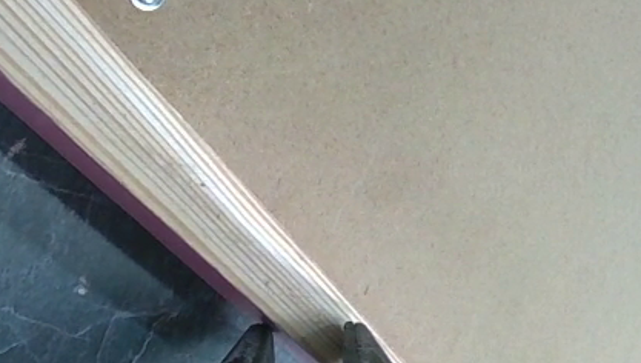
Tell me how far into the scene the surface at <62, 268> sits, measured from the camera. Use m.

0.122 meters

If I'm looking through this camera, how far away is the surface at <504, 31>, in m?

0.186 meters

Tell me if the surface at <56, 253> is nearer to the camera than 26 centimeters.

Yep

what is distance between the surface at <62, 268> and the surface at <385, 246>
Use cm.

8.2 centimeters

